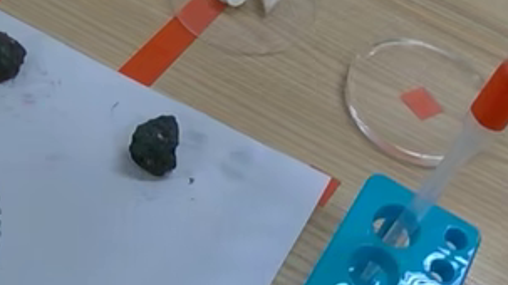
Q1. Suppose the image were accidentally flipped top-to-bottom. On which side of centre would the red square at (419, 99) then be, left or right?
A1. right

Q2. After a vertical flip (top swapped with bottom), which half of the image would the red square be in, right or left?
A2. right

